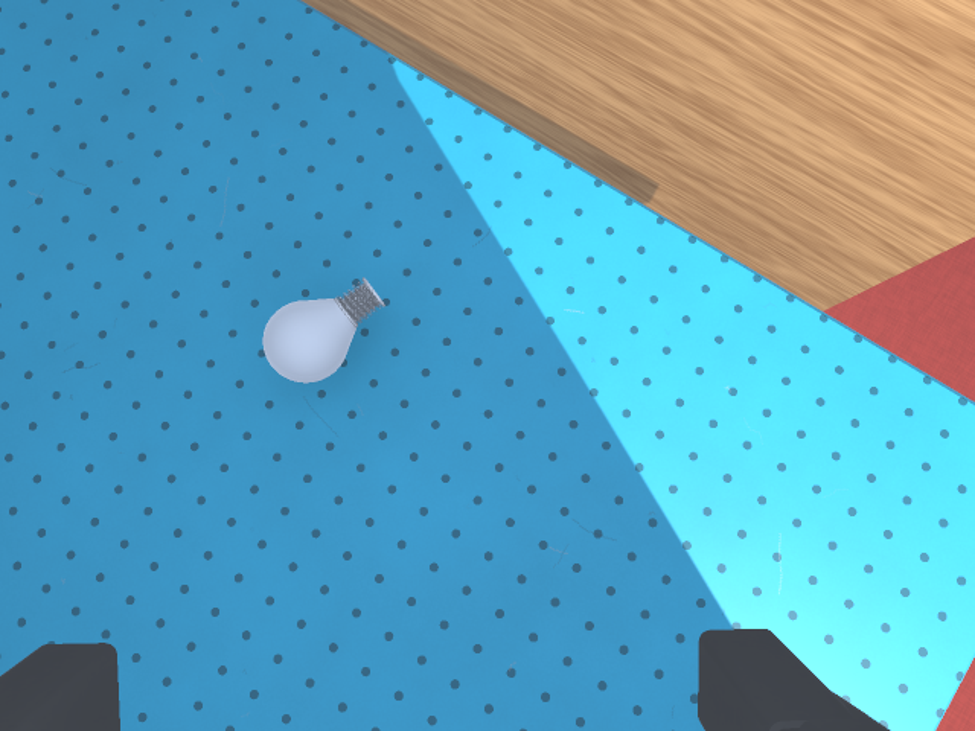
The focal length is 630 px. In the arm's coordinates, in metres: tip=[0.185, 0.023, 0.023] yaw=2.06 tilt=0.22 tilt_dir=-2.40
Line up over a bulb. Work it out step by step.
Bulb: pixel (316, 334)
Where the gripper would land: (467, 558)
Gap right in the picture ~ -0.044 m
Gap up in the picture ~ 0.070 m
Picture right, in the arm's axes = (cos(yaw), sin(yaw)) = (cos(2.06), sin(2.06)) = (-0.470, 0.883)
Picture up, in the arm's axes = (-sin(yaw), cos(yaw)) = (-0.883, -0.470)
Move = gap right * picture right + gap up * picture up = -0.044 * (-0.470, 0.883) + 0.070 * (-0.883, -0.470) = (-0.041, -0.072) m
Target = tip + move = (0.185, 0.023) + (-0.041, -0.072) = (0.144, -0.049) m
Length of the move = sqrt((-0.041)**2 + (-0.072)**2) = 0.083 m
Lined up to begin with (within 0.02 m)? 0.083 >= 0.02, so no
